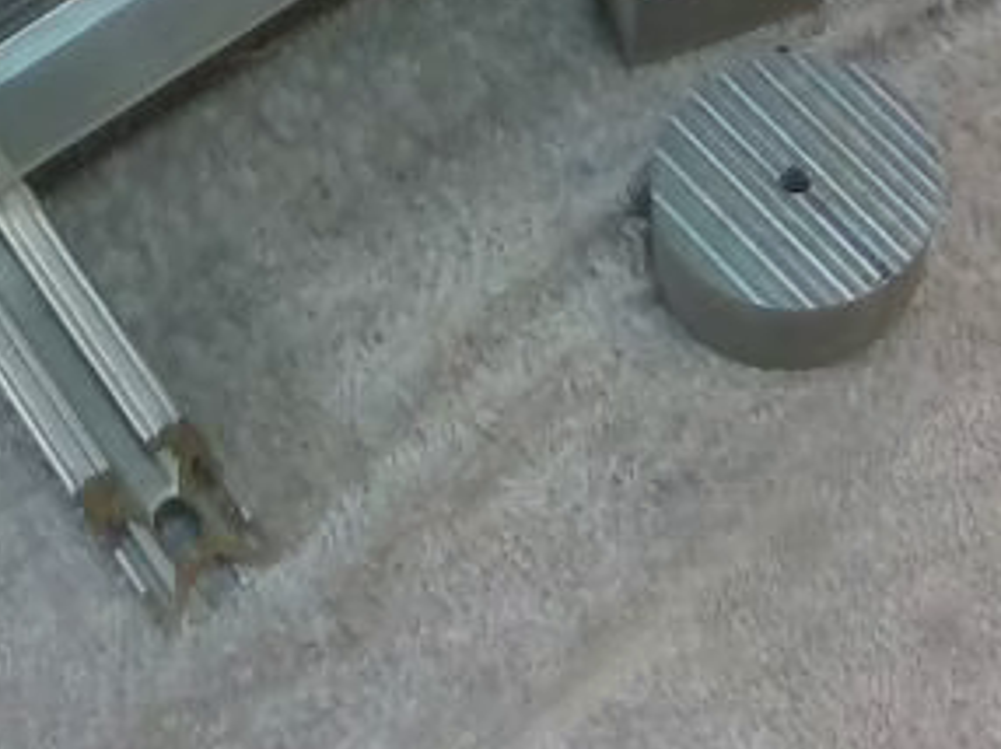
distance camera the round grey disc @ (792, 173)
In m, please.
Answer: about 0.37 m
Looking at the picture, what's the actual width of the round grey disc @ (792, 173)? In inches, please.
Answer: about 2 in
